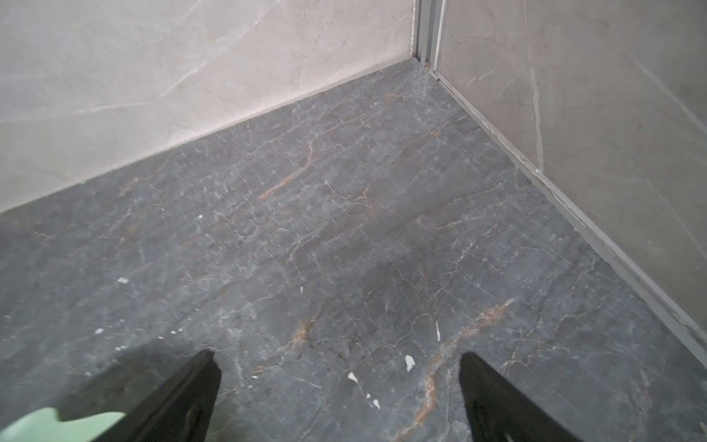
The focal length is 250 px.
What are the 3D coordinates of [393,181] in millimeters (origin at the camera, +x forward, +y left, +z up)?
(293, -58, 43)

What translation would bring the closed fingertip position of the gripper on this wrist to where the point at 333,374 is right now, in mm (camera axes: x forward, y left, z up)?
(109, 7, -68)

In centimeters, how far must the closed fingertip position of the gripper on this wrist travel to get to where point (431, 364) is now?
13.4

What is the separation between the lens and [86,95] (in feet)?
1.160

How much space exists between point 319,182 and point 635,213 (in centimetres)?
31.6

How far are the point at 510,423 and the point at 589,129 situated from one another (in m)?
0.303

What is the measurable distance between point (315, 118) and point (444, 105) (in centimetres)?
18.7

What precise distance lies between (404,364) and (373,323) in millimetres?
38

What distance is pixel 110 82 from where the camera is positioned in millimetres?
352

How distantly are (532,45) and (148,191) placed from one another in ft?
1.742

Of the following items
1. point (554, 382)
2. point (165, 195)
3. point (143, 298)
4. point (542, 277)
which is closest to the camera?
point (554, 382)

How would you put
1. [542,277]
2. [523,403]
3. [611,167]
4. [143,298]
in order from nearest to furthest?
[523,403] < [542,277] < [611,167] < [143,298]

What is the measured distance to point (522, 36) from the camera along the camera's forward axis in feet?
0.921

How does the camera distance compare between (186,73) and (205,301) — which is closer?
(205,301)

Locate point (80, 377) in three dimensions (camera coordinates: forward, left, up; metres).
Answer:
(0.242, 0.258, -0.145)

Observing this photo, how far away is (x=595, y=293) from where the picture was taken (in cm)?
19.9

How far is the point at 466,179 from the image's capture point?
276 millimetres

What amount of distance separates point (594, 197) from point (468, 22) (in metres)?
0.260

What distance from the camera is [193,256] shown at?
291mm

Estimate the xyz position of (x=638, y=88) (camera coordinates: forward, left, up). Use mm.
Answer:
(207, -247, 103)

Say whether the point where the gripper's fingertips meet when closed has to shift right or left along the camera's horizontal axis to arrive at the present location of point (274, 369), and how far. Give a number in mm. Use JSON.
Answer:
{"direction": "left", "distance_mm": 59}

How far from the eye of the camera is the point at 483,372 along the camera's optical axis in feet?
0.261

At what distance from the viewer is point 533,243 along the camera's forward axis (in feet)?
0.748

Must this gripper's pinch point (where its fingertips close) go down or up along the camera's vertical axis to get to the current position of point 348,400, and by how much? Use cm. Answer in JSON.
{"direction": "down", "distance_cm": 8.1}

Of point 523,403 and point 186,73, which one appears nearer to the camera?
point 523,403

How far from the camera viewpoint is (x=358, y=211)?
28.0 centimetres

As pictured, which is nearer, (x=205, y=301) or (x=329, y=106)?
(x=205, y=301)
